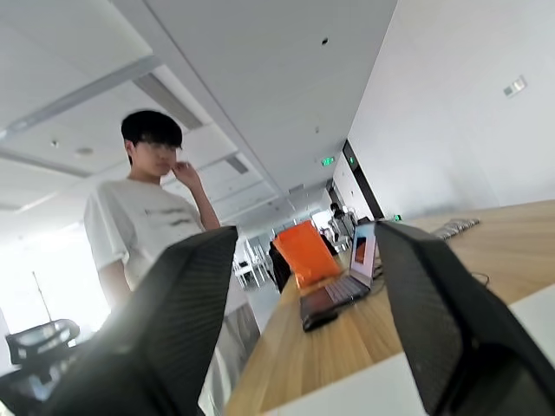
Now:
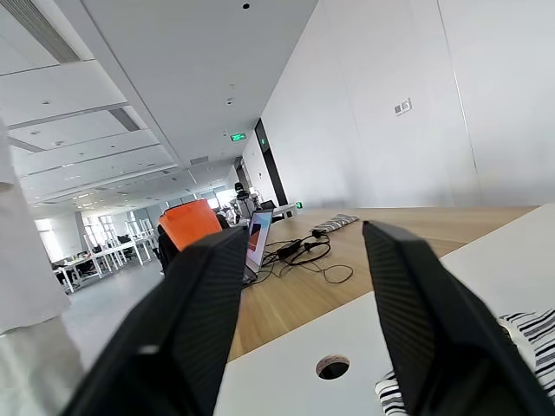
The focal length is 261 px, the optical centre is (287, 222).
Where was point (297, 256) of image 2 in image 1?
hidden
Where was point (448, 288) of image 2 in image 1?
on the gripper
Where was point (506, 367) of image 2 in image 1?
on the gripper
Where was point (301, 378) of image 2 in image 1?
hidden
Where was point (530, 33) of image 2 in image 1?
out of view
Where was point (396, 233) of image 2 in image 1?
on the gripper
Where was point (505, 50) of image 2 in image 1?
out of view
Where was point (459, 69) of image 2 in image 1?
out of view
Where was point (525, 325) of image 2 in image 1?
out of view
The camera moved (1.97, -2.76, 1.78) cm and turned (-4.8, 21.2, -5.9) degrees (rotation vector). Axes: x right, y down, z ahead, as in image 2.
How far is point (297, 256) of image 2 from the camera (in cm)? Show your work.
In image 1: hidden, so can't triangulate
Depth: about 102.8 cm
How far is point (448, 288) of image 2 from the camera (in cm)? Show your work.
In image 1: it moves with the camera, so can't triangulate
Depth: about 6.0 cm
